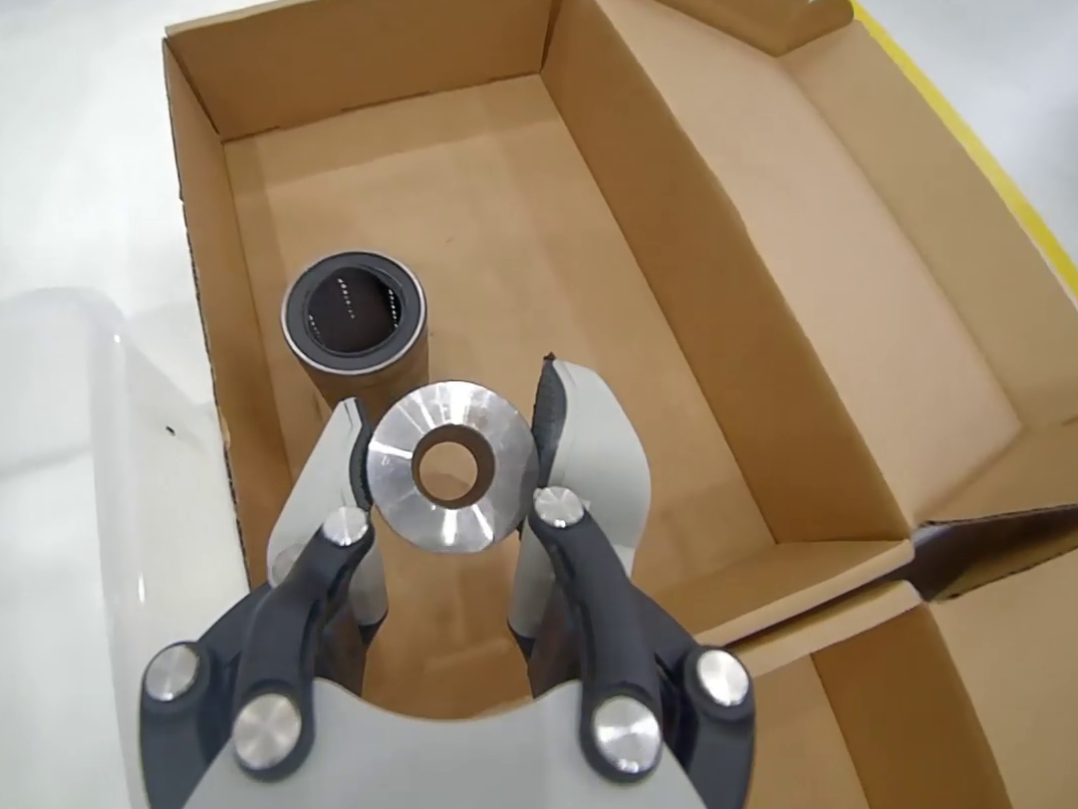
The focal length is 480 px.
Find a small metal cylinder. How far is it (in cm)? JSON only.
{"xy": [352, 316], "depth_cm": 18.4}
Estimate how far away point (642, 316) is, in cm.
24.6
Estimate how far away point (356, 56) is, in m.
0.257
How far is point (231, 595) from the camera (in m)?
0.203
